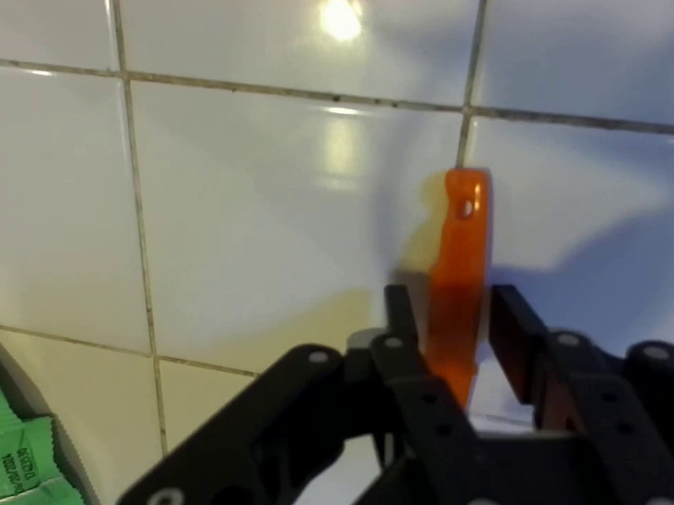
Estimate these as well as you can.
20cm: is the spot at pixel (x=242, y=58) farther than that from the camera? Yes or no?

No

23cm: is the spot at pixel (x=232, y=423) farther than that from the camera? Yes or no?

No

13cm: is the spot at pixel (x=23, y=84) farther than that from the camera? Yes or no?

Yes

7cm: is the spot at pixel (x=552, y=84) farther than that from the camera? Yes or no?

Yes

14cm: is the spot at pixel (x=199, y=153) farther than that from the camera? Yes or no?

Yes

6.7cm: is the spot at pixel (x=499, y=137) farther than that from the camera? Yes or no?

Yes

